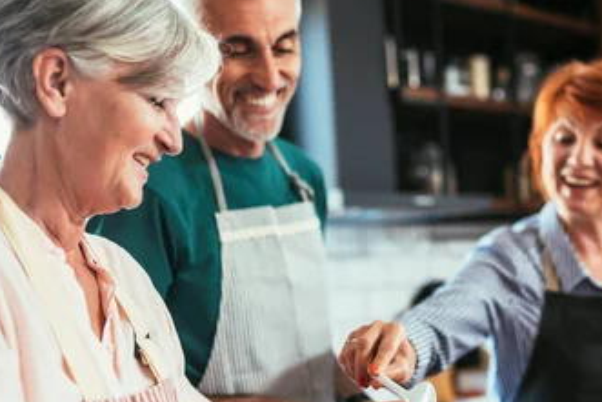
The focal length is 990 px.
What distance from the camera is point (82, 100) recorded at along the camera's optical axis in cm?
127

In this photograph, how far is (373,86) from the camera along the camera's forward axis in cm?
352

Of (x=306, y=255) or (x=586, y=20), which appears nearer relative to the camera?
(x=306, y=255)

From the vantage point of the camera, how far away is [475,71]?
4303 millimetres

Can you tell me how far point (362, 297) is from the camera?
4025 mm

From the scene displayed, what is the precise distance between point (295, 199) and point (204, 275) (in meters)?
0.37

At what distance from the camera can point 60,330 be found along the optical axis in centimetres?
125

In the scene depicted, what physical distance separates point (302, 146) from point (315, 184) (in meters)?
1.18

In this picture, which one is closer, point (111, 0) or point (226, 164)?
point (111, 0)

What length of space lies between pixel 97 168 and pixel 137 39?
172 millimetres

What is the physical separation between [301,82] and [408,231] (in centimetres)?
106

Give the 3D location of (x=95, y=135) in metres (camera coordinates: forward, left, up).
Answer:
(1.28, 0.26, 0.08)

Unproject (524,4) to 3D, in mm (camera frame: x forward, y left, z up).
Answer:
(4869, -1107, 972)

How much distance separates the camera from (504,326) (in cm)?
227

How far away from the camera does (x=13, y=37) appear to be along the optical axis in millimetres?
1260

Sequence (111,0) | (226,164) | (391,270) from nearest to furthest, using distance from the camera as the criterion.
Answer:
(111,0) < (226,164) < (391,270)

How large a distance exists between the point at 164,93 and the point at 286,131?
2.22m

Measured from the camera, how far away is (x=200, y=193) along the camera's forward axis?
1980 mm

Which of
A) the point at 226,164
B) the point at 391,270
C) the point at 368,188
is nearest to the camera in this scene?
the point at 226,164

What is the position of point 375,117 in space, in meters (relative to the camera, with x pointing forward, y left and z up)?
(3.52, -0.27, 0.30)

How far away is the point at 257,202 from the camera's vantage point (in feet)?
6.87

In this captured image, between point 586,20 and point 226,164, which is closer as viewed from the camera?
point 226,164

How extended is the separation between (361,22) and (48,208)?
235 cm
